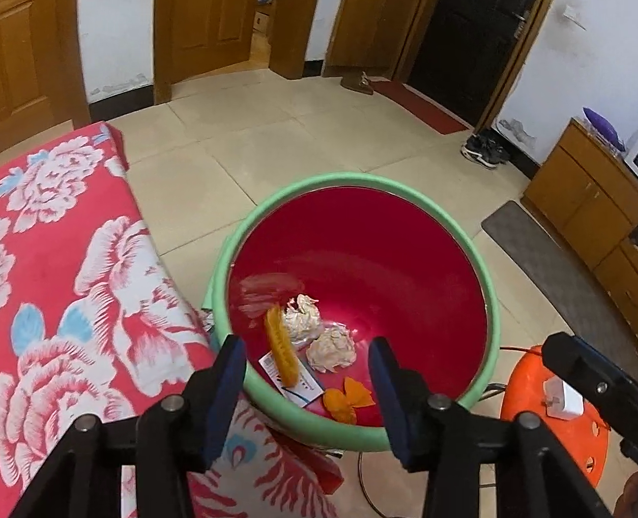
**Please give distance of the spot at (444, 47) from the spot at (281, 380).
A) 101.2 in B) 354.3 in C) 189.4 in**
A

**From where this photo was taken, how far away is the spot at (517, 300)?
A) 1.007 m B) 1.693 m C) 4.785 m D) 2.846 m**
A

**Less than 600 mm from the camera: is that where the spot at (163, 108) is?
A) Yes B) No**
B

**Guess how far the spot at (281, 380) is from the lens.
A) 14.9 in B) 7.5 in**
A

